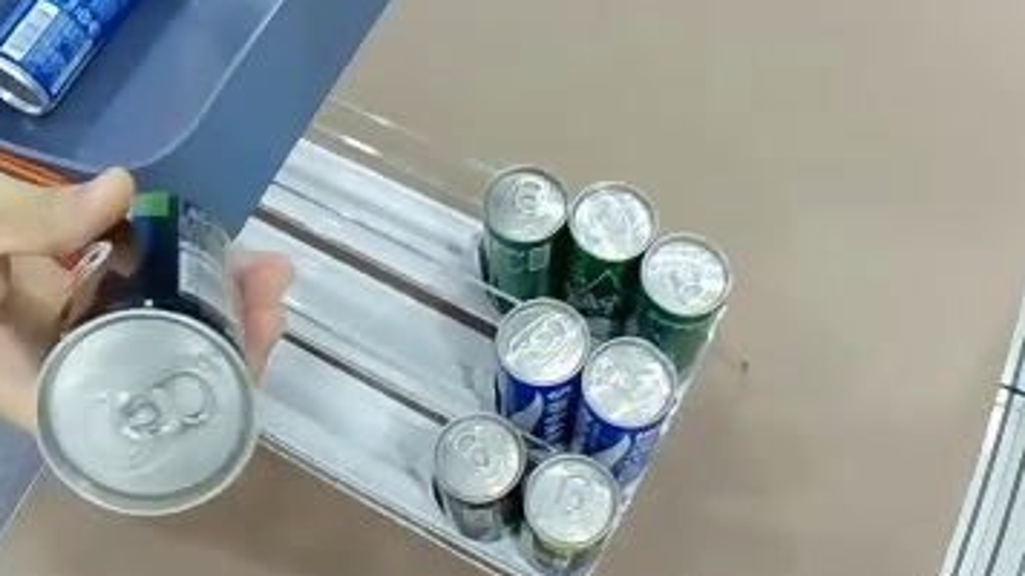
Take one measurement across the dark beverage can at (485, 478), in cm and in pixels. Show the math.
Real size: about 4.6 cm
Edges: (436, 478), (519, 478)
Apparent size = 519 - 436 = 83 px
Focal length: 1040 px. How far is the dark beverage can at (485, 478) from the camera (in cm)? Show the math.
Depth = focal length * real size / apparent size = 1040 * 4.6 / 83 = 57.6 cm
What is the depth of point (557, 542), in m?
0.538
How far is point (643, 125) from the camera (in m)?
0.778
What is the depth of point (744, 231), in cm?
73.4
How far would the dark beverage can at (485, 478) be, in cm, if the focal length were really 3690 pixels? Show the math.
Depth = focal length * real size / apparent size = 3690 * 4.6 / 83 = 204.5 cm
